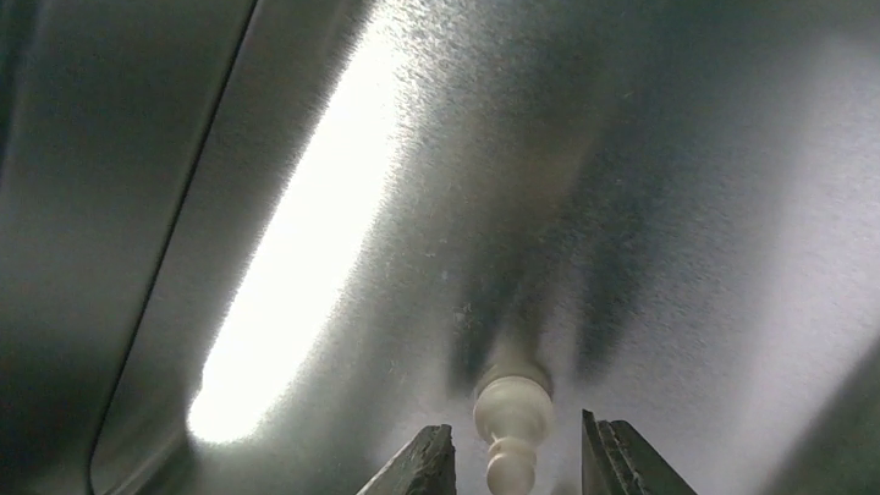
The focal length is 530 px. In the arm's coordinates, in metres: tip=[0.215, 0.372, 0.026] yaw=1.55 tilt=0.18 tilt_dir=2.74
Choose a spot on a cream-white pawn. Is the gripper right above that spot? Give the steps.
Cream-white pawn: at (512, 425)
Where the gripper would land: (529, 454)
Gap right in the image ≈ -0.003 m
Gap up in the image ≈ 0.006 m
Image right, in the arm's axes = (cos(yaw), sin(yaw)) = (cos(1.55), sin(1.55)) = (0.021, 1.000)
Image up, in the arm's axes = (-sin(yaw), cos(yaw)) = (-1.000, 0.021)
Move = gap right × image right + gap up × image up = -0.003 × (0.021, 1.000) + 0.006 × (-1.000, 0.021) = (-0.006, -0.003) m
Target = tip + move = (0.215, 0.372) + (-0.006, -0.003) = (0.209, 0.369) m
Length of the move = √((-0.006)² + (-0.003)²) = 0.007 m
Lined up (within 0.02 m)? 0.007 < 0.02, so yes
